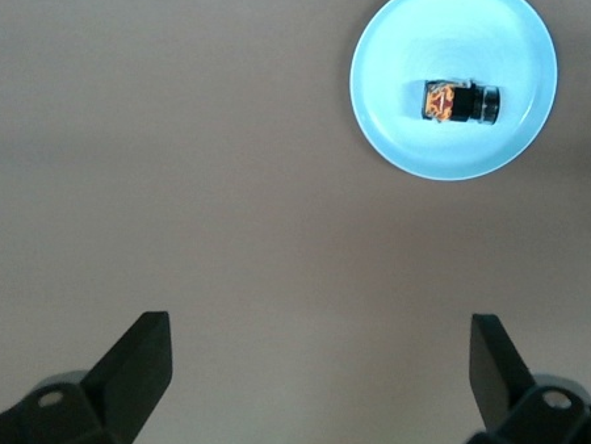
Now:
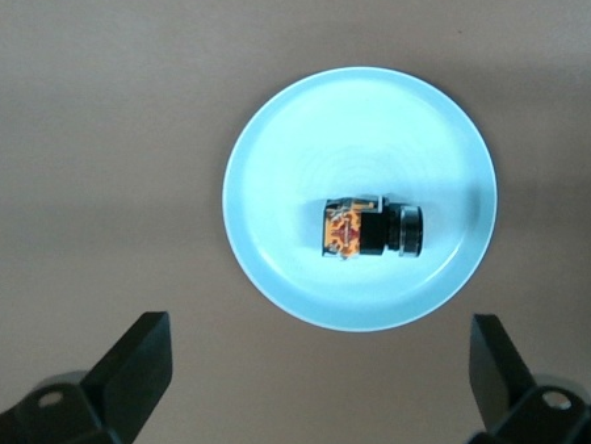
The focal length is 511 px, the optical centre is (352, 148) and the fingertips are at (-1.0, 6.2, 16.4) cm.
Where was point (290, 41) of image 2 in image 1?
out of view
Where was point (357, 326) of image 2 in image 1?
[445, 176]
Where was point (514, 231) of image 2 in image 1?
[566, 110]
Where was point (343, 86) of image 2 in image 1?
out of view
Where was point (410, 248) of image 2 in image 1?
[488, 118]
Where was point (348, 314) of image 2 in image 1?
[438, 168]
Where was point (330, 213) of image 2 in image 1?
[430, 87]
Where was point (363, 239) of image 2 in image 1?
[454, 108]
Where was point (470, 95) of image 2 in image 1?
[543, 2]
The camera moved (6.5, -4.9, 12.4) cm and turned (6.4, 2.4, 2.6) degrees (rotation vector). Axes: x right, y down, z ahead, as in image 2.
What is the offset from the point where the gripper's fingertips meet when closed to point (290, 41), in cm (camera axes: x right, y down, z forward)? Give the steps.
In image 1: out of view, so can't triangulate
Estimated depth ≈ 34.7 cm
Right of the camera = (x − centre x) × depth ÷ focal length = (290 − 352) × 34.7 ÷ 511 = -4.2 cm
Down from the camera = (y − centre y) × depth ÷ focal length = (41 − 148) × 34.7 ÷ 511 = -7.3 cm
From the fingertips = (right, down, depth) − fingertips = (-4.2, -7.3, 34.7) − (-1.0, 6.2, 16.4) = (-3.2, -13.5, 18.3) cm
Between the fingers? no
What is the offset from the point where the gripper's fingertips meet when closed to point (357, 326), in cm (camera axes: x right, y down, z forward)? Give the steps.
In image 1: (445, 176)
Lens distortion: small
With the camera's turn undone = (445, 176) rotated by (-6.4, -2.4, -2.6) degrees = (426, 230)
Parallax in y = 230 − 326 = -96 px
Pixels from centre = 230 − 148 = 82 px
Depth = (focal length × move down − pixels from centre × move ahead) ÷ parallax = (511 × (-4.9) − 82 × 12.4) ÷ (-96) = (-2503.9 − 1016.8) ÷ (-96) = -3520.7 ÷ (-96) = 36.7 cm
Right of the camera = (x − centre x) × depth ÷ focal length = (357 − 352) × 36.7 ÷ 511 = 0.4 cm
Down from the camera = (y − centre y) × depth ÷ focal length = (326 − 148) × 36.7 ÷ 511 = 12.8 cm
From the fingertips = (right, down, depth) − fingertips = (0.4, 12.8, 36.7) − (-1.0, 6.2, 16.4) = (1.4, 6.6, 20.3) cm
Between the fingers? no
